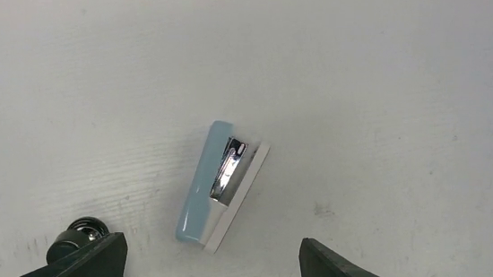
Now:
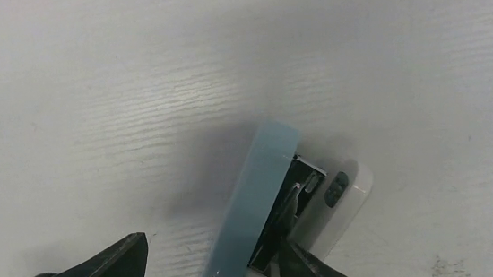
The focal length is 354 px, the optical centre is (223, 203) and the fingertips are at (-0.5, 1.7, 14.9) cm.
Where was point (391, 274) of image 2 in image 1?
[292, 213]
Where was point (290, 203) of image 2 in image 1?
[229, 161]
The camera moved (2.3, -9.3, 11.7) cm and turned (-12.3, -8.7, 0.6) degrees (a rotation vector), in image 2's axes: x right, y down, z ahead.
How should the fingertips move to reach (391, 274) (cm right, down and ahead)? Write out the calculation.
In image 1: (292, 213)
Lens distortion: small
With the camera's turn undone = (292, 213) rotated by (12.3, 8.7, -0.6) degrees = (352, 134)
Parallax in y = 134 - 274 = -140 px
Pixels from centre = 134 - 203 = -69 px
Depth = (focal length * move down - pixels from centre * move ahead) / parallax = (354 * (-9.3) - (-69) * 11.7) / (-140) = (-3292.2 - (-807.3)) / (-140) = -2484.9 / (-140) = 17.7 cm
Right of the camera = (x - centre x) * depth / focal length = (391 - 223) * 17.7 / 354 = 8.4 cm
Down from the camera = (y - centre y) * depth / focal length = (274 - 203) * 17.7 / 354 = 3.6 cm
From the fingertips = (right, down, depth) - fingertips = (8.4, 3.6, 17.7) - (-0.5, 1.7, 14.9) = (8.9, 1.9, 2.8) cm
Between the fingers? no
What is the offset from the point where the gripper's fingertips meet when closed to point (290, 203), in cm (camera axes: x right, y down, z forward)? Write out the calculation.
In image 1: (229, 161)
Lens distortion: small
With the camera's turn undone = (229, 161) rotated by (12.3, 8.7, -0.6) degrees = (284, 79)
Parallax in y = 79 - 203 = -124 px
Pixels from centre = 79 - 203 = -124 px
Depth = (focal length * move down - pixels from centre * move ahead) / parallax = (354 * (-9.3) - (-124) * 11.7) / (-124) = (-3292.2 - (-1450.8)) / (-124) = -1841.4 / (-124) = 14.9 cm
Right of the camera = (x - centre x) * depth / focal length = (290 - 223) * 14.9 / 354 = 2.8 cm
Down from the camera = (y - centre y) * depth / focal length = (203 - 203) * 14.9 / 354 = 0.0 cm
From the fingertips = (right, down, depth) - fingertips = (2.8, 0.0, 14.9) - (-0.5, 1.7, 14.9) = (3.3, -1.7, 0.0) cm
Between the fingers? maybe
